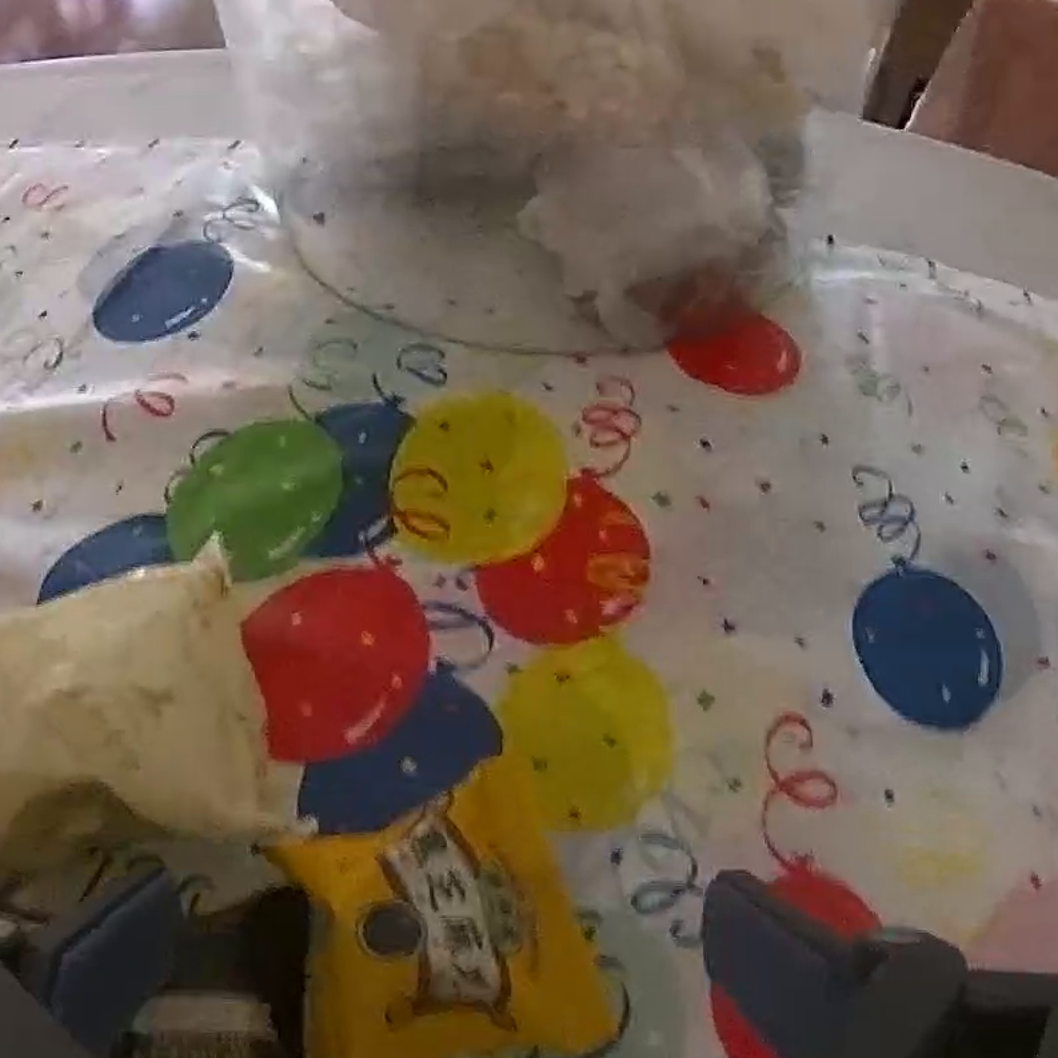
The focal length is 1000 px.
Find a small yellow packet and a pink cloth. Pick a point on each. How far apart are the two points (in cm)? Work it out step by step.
Small yellow packet: pixel (450, 945), depth ~ 16.3 cm
Pink cloth: pixel (1050, 84), depth ~ 44.0 cm
Difference across the image ~ 52.7 cm
Depth difference = 44.0 - 16.3 = 27.7 cm
Total distance = sqrt(difference across the image**2 + depth difference**2) = sqrt(52.7**2 + 27.7**2) = 59.5 cm
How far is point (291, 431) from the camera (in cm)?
25.9
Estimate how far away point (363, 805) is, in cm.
20.1
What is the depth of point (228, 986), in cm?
15.8
